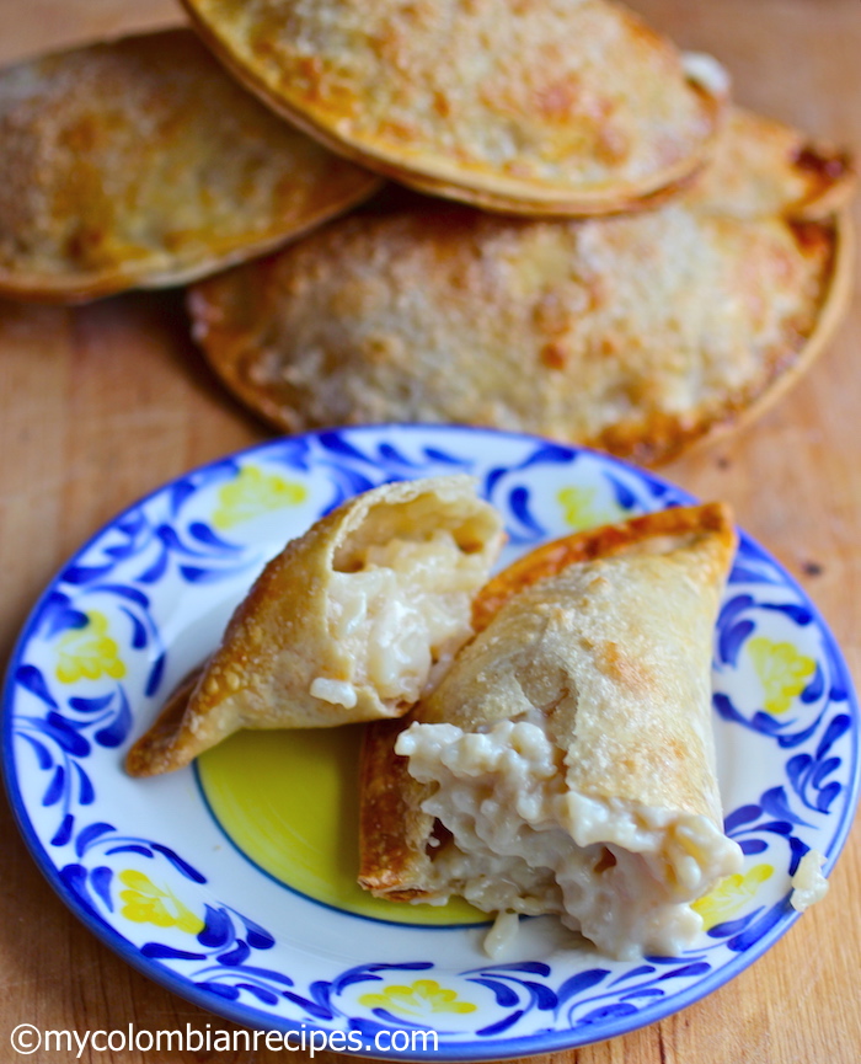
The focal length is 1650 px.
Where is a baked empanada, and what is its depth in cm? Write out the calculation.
Position in the image: (570, 744)
Opposite edges: (485, 910), (691, 508)
Apparent size = √((691 − 485)² + (910 − 508)²) = 452 px
Real size ≈ 8.5 cm
Distance from the camera = focal length × real size / apparent size = 1650 × 8.5 / 452 = 31.0 cm
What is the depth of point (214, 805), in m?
0.334
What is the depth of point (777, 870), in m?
0.312
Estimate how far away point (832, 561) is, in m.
0.423
